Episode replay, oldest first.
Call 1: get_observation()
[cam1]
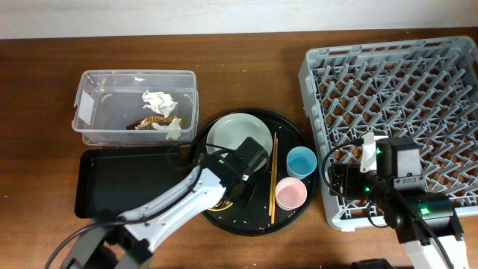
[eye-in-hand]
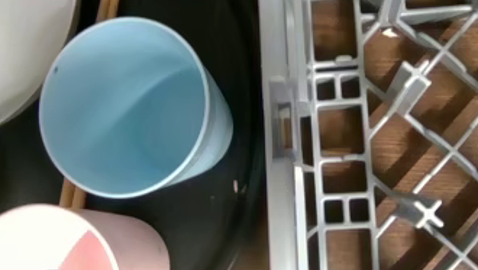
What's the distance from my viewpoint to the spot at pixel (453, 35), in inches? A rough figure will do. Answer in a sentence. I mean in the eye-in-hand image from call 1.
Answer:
I'd estimate 10 in.
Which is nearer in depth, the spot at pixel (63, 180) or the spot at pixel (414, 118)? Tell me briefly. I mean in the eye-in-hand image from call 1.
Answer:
Closer: the spot at pixel (414, 118)
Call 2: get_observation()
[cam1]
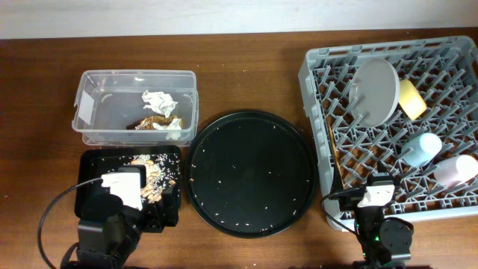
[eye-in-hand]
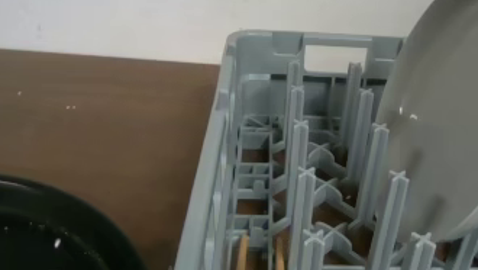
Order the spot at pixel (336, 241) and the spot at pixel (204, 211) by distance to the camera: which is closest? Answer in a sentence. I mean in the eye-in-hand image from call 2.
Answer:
The spot at pixel (204, 211) is in front.
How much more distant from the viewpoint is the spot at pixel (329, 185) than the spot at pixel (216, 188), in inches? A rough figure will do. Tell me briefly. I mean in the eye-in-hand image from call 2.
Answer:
About 4 in further away.
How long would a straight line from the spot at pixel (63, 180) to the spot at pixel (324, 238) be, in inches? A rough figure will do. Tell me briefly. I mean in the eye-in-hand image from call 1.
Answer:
Roughly 6 in in a straight line.
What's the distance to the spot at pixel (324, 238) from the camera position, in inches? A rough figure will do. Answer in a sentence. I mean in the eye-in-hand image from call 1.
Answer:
That's 10 in.
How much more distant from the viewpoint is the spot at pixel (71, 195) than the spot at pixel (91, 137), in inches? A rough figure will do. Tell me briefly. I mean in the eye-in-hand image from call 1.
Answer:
Around 2 in deeper.
